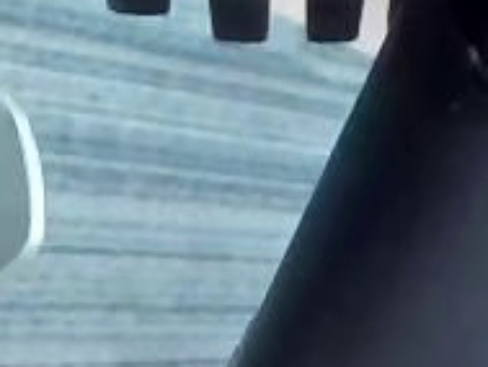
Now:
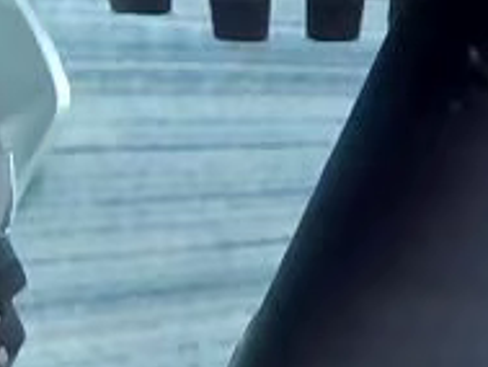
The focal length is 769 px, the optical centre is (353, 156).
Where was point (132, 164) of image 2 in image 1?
[38, 263]
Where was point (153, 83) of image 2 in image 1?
[74, 178]
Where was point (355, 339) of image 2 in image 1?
on the gripper
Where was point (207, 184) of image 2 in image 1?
[118, 292]
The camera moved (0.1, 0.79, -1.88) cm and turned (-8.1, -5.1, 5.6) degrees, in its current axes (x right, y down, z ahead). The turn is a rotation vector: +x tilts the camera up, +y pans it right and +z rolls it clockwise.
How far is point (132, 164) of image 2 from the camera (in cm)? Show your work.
Same point in image 1: (38, 263)
Lens distortion: small
Without the rotation = (38, 263) rotated by (8.1, 5.1, -5.6) degrees = (125, 178)
Parallax in y = 178 - 164 = 14 px
Pixels from centre = 178 - 156 = 22 px
Depth = (focal length * move down - pixels from centre * move ahead) / parallax = (769 * 0.79 - 22 * (-1.88)) / 14 = (607.51 - (-41.36)) / 14 = 648.87 / 14 = 46.3 cm
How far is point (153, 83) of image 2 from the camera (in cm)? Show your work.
Same point in image 1: (74, 178)
Lens distortion: small
Without the rotation = (74, 178) rotated by (8.1, 5.1, -5.6) degrees = (147, 93)
Parallax in y = 93 - 83 = 10 px
Pixels from centre = 93 - 156 = -63 px
Depth = (focal length * move down - pixels from centre * move ahead) / parallax = (769 * 0.79 - (-63) * (-1.88)) / 10 = (607.51 - 118.44) / 10 = 489.07 / 10 = 48.9 cm
